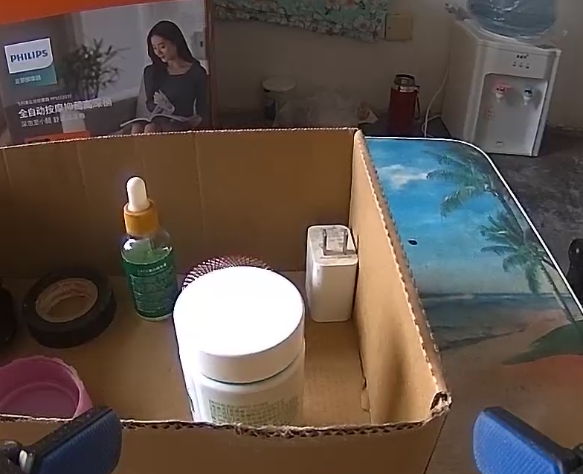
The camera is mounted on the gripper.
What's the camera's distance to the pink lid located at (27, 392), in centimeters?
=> Close to 31.5 centimeters.
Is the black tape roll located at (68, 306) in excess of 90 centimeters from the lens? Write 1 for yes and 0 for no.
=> 0
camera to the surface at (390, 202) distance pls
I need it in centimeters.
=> Looks like 51.2 centimeters.
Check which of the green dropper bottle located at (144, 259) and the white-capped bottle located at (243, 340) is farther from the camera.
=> The green dropper bottle is farther.
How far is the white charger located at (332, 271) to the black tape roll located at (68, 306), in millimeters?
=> ~192 millimeters
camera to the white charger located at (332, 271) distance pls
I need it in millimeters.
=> The depth is 356 millimeters.
